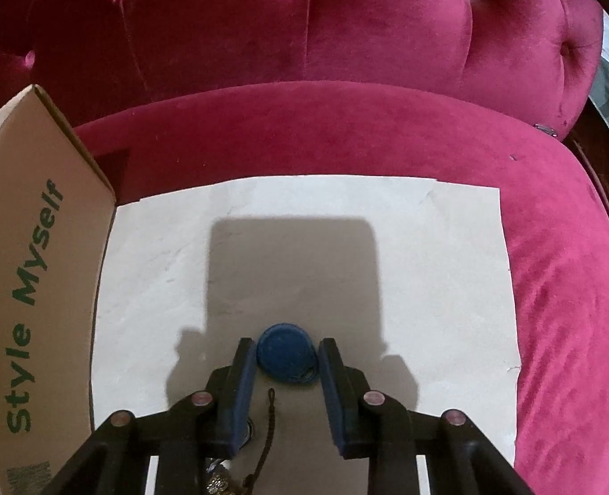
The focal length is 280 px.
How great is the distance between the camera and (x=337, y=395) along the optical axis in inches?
3.06

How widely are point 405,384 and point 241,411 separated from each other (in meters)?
0.088

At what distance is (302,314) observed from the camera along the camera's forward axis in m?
0.135

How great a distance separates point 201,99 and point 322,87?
11.7 cm

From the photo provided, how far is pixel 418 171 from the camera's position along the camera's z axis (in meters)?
0.181

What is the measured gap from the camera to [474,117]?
227 mm

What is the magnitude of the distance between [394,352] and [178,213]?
5.81 inches

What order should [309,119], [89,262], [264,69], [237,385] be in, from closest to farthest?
[237,385] < [89,262] < [309,119] < [264,69]

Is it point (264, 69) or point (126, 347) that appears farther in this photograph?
point (264, 69)

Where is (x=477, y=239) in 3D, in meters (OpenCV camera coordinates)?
(0.112, -0.008, 0.153)

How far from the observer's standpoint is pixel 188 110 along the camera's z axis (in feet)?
0.716

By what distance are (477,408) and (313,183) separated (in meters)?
0.165

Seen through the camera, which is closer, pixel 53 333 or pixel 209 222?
pixel 53 333

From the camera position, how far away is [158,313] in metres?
0.134

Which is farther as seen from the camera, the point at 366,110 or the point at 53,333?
the point at 366,110

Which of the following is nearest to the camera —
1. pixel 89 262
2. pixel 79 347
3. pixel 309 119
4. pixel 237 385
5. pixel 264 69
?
pixel 237 385

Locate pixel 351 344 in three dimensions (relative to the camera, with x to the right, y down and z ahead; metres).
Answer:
(0.024, 0.048, 0.130)

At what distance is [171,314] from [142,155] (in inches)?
5.49

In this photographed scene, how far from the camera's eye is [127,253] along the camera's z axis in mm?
149

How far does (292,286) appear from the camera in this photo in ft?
0.462

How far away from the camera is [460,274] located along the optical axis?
0.145m

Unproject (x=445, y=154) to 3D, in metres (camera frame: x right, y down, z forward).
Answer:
(0.114, -0.077, 0.192)

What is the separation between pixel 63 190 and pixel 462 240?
23.4cm
